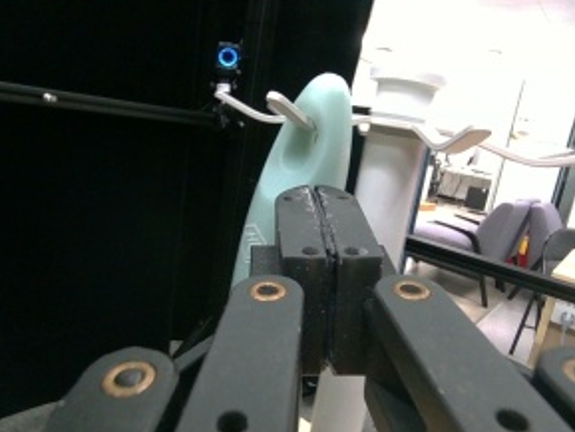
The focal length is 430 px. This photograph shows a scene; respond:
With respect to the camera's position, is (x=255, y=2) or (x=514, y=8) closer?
(x=255, y=2)

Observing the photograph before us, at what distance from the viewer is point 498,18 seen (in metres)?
4.34

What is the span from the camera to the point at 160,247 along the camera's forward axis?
1354 millimetres

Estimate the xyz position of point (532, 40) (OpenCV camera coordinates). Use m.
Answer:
(2.541, -1.820, 4.439)

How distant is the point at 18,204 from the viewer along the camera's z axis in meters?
1.03

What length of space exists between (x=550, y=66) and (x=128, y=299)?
4.78 m

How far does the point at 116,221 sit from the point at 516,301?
10.257ft

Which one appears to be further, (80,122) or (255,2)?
(255,2)

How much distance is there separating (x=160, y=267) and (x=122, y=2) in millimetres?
761

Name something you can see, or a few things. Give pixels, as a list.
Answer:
- pale teal handle (295, 182)

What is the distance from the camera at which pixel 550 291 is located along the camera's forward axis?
3.244 feet

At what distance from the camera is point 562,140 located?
436.0cm

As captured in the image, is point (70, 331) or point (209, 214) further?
point (209, 214)

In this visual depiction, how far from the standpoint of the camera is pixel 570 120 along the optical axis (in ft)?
14.12

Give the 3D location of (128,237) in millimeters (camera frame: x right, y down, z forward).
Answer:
(-465, 64, 1264)

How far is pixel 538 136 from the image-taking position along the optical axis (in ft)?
14.71

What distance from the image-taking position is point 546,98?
174.39 inches

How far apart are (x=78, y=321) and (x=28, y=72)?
0.68m
